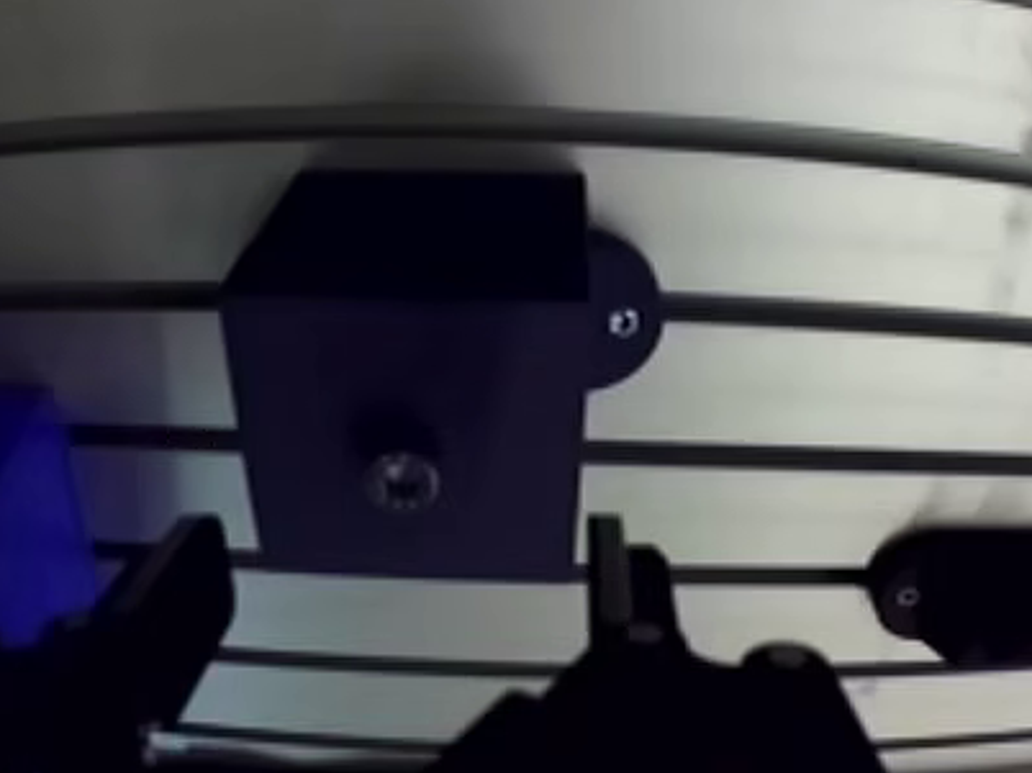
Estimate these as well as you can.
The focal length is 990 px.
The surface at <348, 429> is 7 cm above the table.
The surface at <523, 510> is 7 cm above the table.
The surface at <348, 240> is 4 cm above the table.
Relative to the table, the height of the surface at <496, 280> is 6 cm.
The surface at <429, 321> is 7 cm above the table.
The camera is 24 cm above the table.
